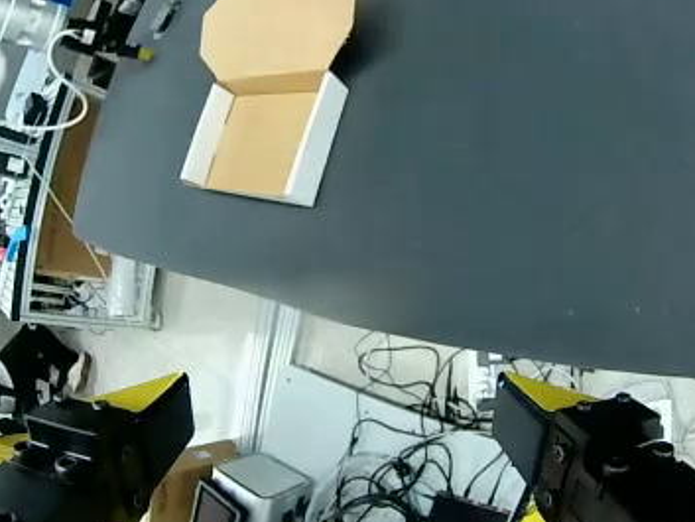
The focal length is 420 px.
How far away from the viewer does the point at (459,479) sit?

36.4 inches.

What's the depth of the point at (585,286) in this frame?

11.3 inches.

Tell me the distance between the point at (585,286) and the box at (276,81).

15.9 inches.

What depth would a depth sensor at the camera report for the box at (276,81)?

18.3 inches.

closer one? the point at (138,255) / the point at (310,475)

The point at (138,255).

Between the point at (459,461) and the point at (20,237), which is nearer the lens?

The point at (459,461).

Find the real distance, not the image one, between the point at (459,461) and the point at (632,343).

31.9 inches.

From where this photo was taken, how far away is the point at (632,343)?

10.2 inches.

